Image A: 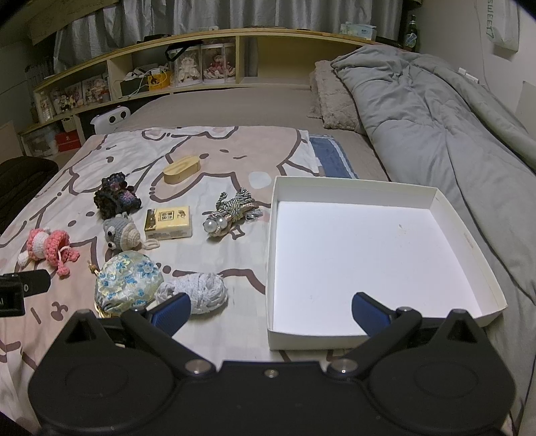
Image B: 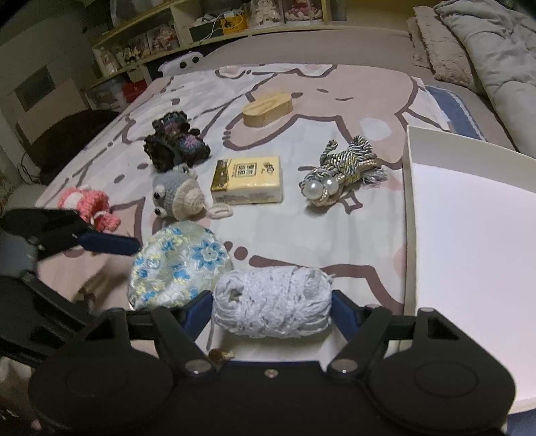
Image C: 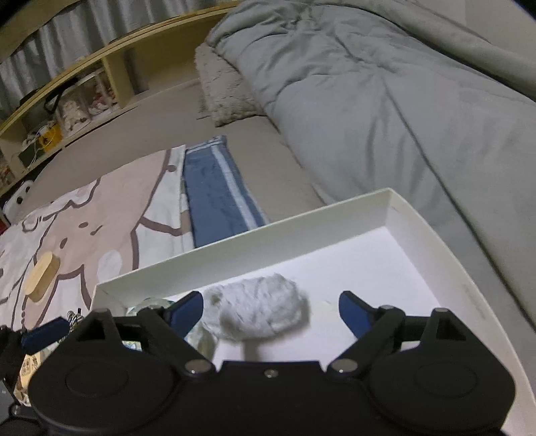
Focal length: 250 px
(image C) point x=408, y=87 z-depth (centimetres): 23.3
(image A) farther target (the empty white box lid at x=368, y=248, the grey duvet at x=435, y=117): grey duvet
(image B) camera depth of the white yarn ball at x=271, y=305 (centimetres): 12.5
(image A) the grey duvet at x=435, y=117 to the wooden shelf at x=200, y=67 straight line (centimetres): 111.2
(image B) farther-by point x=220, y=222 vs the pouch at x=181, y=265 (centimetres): 5.8
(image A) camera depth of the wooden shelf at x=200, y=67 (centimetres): 104.6
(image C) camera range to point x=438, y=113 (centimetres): 19.1
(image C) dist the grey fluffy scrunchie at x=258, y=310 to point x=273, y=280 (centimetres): 2.6
